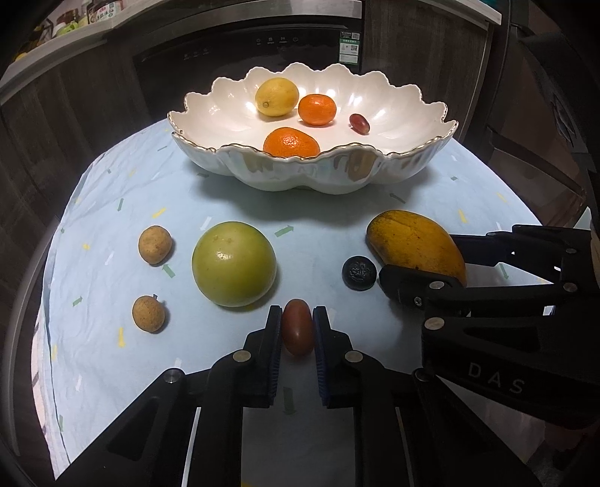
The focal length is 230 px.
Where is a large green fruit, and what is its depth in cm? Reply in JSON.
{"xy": [234, 264], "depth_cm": 10.6}
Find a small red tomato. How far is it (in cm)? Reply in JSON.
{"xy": [296, 320], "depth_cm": 11.1}
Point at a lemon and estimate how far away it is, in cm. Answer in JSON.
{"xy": [278, 95], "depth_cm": 22.4}
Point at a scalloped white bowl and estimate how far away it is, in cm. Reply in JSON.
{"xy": [221, 130], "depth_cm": 22.2}
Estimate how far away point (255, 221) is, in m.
0.169
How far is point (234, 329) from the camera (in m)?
0.123
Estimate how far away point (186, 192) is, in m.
0.192
